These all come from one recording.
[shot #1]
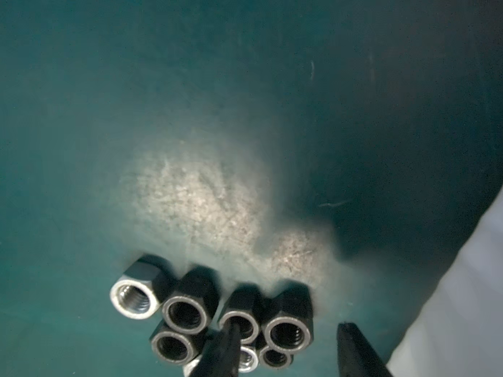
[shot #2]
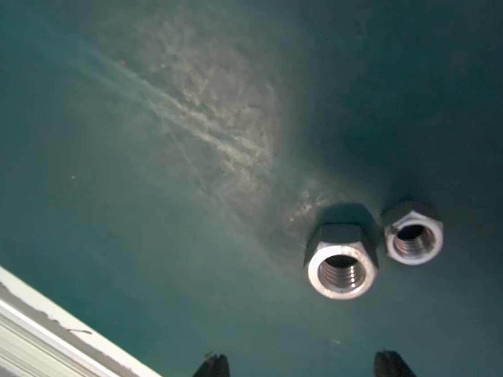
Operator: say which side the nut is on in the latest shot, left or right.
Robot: Right
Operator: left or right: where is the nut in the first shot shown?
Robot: Left
